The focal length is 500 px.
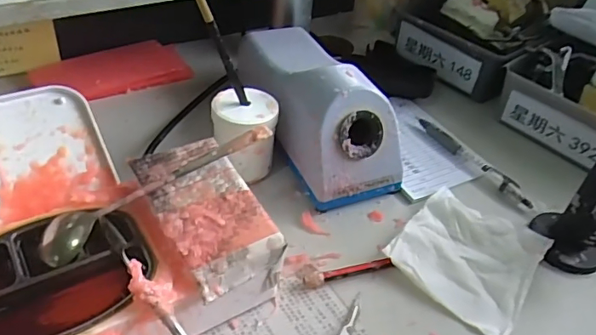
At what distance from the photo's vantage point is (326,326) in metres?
0.351

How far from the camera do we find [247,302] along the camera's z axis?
13.90 inches

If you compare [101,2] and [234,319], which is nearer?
[234,319]

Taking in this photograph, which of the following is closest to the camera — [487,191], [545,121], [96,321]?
[96,321]

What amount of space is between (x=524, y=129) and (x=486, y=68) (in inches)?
3.24

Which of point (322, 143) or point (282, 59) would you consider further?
point (282, 59)

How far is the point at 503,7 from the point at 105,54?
1.599 ft

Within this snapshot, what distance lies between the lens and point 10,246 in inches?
12.47

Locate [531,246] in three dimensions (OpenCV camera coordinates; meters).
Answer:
(0.193, 0.065, 0.414)

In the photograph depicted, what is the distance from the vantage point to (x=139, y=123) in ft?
1.688

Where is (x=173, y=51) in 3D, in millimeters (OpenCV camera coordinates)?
(-156, -145, 627)

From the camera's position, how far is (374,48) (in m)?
0.675

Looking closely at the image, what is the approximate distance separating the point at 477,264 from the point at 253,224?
190mm

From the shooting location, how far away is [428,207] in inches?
17.10

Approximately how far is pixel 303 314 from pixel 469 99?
37.6cm

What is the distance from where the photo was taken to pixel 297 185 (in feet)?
1.494

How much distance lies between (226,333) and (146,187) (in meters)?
0.113

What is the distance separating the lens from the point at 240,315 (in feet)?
1.150

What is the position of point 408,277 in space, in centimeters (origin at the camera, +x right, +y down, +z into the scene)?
(8.3, 8.3, 38.0)

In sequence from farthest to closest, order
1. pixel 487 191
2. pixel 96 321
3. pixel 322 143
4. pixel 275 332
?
pixel 487 191
pixel 322 143
pixel 275 332
pixel 96 321

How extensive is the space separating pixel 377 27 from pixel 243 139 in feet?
1.297

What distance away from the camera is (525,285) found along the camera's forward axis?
388 mm

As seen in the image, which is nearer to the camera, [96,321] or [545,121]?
[96,321]
